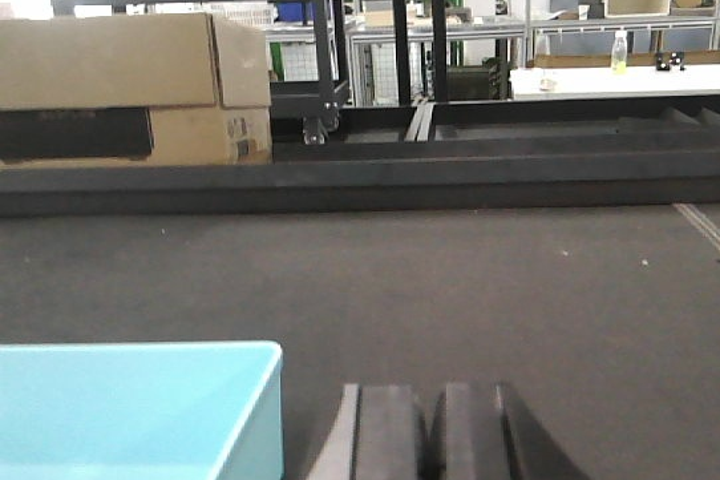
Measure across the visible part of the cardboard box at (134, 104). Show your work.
Physical span ≈ 21.3 cm
Opposite edges: (133, 16), (135, 163)
Span in the image = √((135 - 133)² + (163 - 16)²) = 147 px
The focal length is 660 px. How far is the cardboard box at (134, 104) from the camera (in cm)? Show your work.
Distance from the camera = focal length · physical span / span in the image = 660 · 21.3 / 147 = 95.6 cm
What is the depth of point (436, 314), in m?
0.689
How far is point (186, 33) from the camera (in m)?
0.940
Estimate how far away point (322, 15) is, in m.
1.593
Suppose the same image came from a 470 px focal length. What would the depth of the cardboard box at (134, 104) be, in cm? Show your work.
Distance from the camera = focal length · physical span / span in the image = 470 · 21.3 / 147 = 68.1 cm
